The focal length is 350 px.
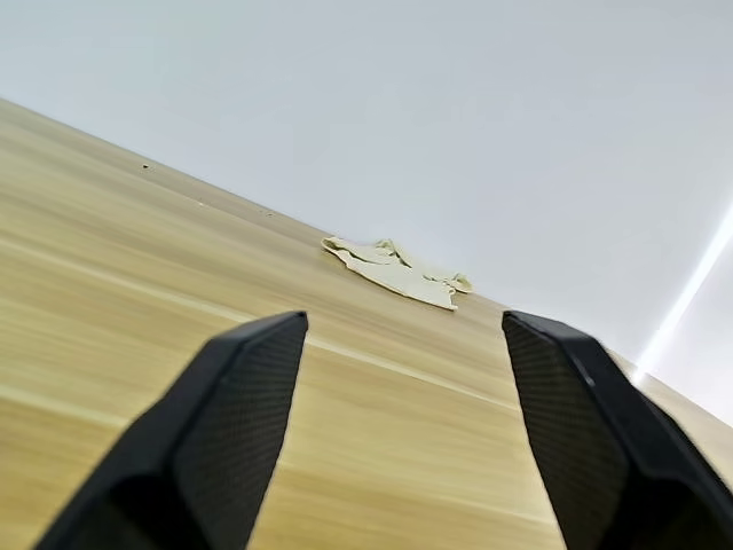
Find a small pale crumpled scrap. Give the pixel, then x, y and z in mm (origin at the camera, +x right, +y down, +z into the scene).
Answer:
[395, 269], at (39, -38, 551)

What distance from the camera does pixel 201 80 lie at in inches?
19.72

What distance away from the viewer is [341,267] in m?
0.490

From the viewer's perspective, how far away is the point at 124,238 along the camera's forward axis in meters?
0.287

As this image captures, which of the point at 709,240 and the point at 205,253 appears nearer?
the point at 205,253

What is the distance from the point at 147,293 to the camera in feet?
0.752

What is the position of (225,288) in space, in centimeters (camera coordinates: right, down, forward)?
(-12.0, -0.5, 28.6)

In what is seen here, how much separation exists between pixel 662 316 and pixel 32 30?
1169 mm

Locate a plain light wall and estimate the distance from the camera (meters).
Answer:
[457, 104], 0.552 meters

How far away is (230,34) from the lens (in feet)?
1.587

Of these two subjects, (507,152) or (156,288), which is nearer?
(156,288)

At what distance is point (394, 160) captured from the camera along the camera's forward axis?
22.54 inches

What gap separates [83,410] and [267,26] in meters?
0.546

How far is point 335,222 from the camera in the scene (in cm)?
60.1

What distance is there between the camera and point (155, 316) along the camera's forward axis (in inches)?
8.33

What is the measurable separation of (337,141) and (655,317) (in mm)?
733

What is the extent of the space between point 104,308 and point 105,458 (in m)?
0.189

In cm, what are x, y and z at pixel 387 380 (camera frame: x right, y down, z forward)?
(1.3, 6.6, 26.3)
